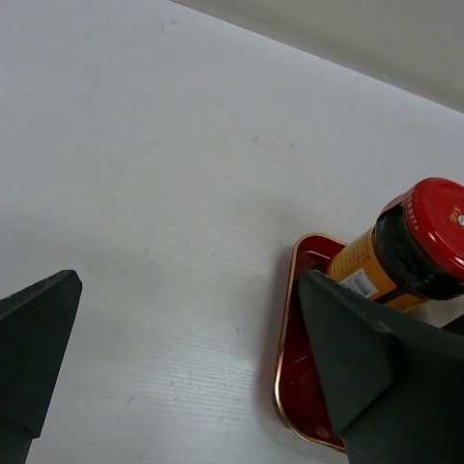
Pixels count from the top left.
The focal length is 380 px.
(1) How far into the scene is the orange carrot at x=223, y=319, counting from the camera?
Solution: The camera can't see the orange carrot from here.
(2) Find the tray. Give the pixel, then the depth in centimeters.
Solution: x=287, y=387, 26.9 cm
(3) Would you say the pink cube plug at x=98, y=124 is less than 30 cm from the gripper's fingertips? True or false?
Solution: I can't spot any pink cube plug.
